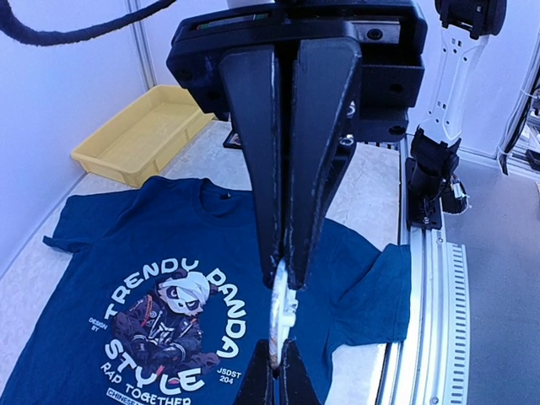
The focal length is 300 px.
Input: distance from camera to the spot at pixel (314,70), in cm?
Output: 8.5 centimetres
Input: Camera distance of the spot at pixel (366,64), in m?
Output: 0.101 metres
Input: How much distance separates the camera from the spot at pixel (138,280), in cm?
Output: 43.5 centimetres
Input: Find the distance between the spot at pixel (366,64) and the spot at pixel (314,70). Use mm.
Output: 30 millimetres
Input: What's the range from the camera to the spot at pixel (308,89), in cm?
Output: 8.5 centimetres
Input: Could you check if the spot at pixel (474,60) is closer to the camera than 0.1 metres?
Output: nope
